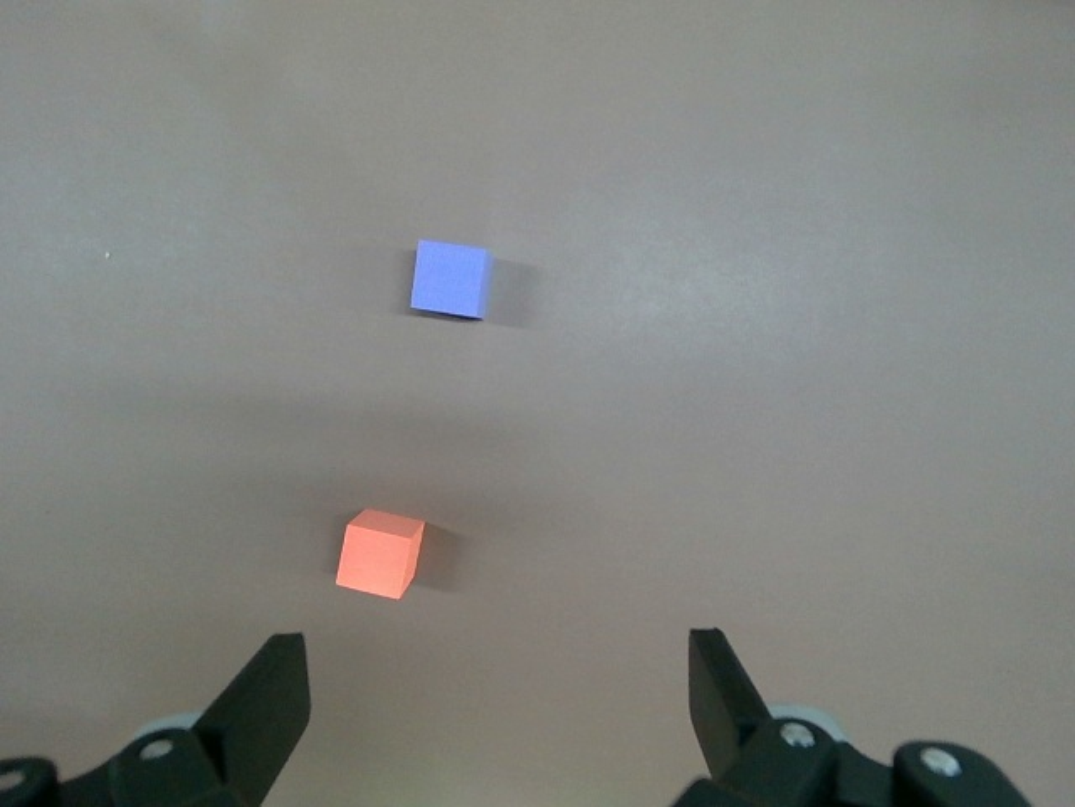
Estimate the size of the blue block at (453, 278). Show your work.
Real size ≈ 6.4 cm
Opposite edges: (415, 273), (488, 284)
Apparent size = √((488 - 415)² + (284 - 273)²) = 74 px
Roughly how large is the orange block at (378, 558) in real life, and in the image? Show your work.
Real size ≈ 7.6 cm
Opposite edges: (371, 591), (388, 513)
Apparent size = √((388 - 371)² + (591 - 513)²) = 80 px
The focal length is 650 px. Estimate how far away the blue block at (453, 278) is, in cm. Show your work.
Distance from the camera = focal length × real size / apparent size = 650 × 6.4 / 74 = 56.2 cm
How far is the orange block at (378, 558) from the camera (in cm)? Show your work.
Distance from the camera = focal length × real size / apparent size = 650 × 7.6 / 80 = 61.8 cm
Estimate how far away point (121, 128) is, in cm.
61.9
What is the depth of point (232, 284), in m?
0.633
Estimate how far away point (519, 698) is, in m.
0.673
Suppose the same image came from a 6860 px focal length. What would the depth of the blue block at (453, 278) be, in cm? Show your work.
Distance from the camera = focal length × real size / apparent size = 6860 × 6.4 / 74 = 593.3 cm
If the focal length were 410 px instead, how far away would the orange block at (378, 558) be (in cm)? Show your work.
Distance from the camera = focal length × real size / apparent size = 410 × 7.6 / 80 = 39.0 cm
